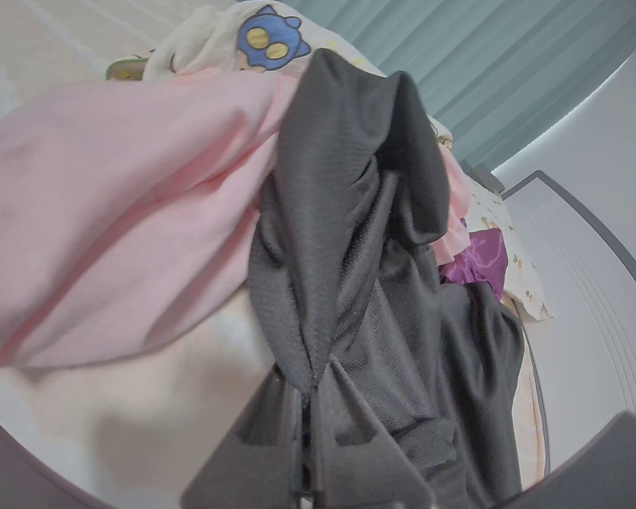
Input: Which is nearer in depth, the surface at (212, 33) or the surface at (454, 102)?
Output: the surface at (212, 33)
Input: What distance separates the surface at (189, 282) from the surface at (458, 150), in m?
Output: about 1.623 meters
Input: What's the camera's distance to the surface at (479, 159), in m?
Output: about 1.227 meters
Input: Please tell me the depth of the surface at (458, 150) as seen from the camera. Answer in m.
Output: about 1.236 meters
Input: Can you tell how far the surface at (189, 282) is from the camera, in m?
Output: about 0.063 meters
